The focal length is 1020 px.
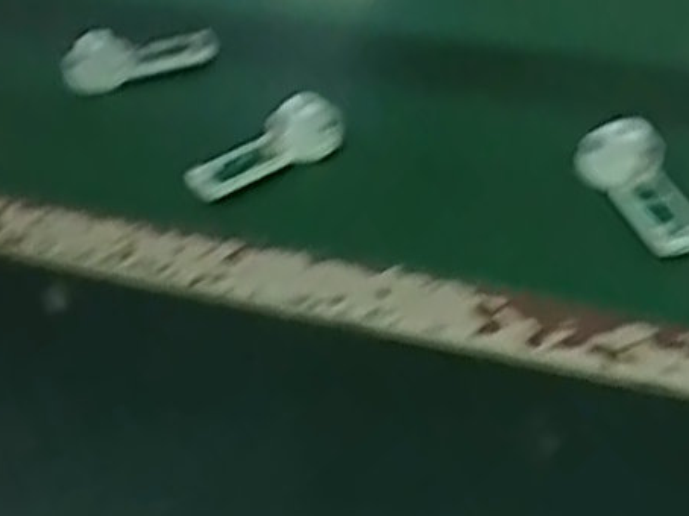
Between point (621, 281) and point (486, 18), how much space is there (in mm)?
300

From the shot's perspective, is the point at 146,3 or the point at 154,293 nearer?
the point at 154,293

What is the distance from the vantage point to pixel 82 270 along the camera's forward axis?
0.51 m

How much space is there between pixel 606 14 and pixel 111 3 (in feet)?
1.36

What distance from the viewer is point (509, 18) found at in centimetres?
85.0

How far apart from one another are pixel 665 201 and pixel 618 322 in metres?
0.09

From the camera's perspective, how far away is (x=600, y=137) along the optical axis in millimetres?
552

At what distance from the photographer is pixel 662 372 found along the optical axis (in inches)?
17.78

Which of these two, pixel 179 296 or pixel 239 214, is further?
pixel 239 214

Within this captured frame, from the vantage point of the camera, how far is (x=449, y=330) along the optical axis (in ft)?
1.56

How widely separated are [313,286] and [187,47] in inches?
8.78

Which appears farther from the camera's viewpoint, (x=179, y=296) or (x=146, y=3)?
(x=146, y=3)

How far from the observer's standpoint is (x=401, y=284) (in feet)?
1.62

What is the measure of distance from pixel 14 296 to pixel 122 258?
0.186ft

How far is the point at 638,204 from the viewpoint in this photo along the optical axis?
0.54m

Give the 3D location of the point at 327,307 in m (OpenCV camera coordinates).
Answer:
(-0.008, 0.024, 0.486)

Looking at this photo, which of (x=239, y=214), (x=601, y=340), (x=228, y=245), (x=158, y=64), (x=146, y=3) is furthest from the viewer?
(x=146, y=3)

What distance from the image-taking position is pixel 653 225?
0.53 meters

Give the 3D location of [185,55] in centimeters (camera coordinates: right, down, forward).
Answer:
(-10.2, -13.0, 65.4)

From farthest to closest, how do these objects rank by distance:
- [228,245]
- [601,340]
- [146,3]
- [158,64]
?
1. [146,3]
2. [158,64]
3. [228,245]
4. [601,340]

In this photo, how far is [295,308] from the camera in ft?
1.61

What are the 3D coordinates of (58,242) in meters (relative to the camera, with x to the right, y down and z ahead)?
(-0.150, -0.008, 0.528)

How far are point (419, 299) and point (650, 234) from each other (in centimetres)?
12.7
